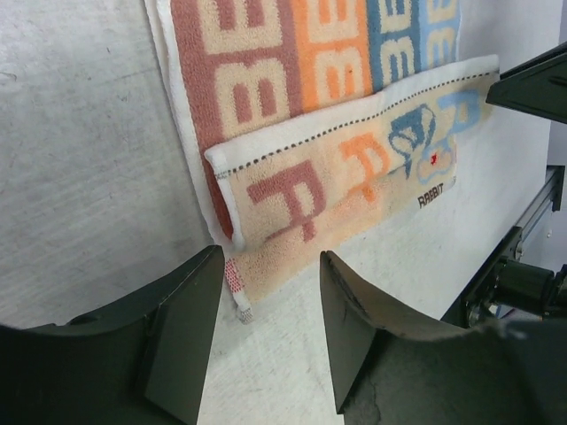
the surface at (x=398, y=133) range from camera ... 23.5 cm.
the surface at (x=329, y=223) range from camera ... 21.6 cm.
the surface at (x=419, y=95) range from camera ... 24.7 cm.
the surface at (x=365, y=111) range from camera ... 21.1 cm.
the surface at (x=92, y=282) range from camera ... 13.8 cm.
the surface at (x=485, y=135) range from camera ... 38.1 cm.
